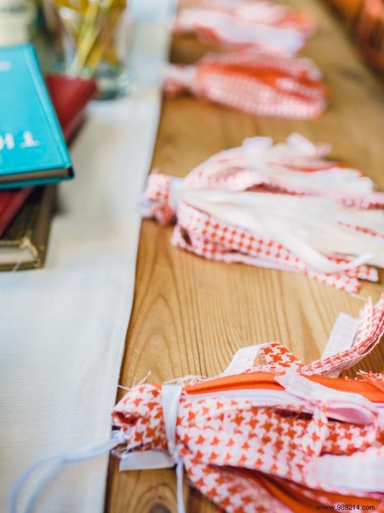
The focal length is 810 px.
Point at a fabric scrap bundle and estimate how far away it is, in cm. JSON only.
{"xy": [253, 83], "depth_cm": 104.5}
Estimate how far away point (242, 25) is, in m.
1.192
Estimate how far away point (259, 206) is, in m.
0.794
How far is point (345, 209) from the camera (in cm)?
81.9
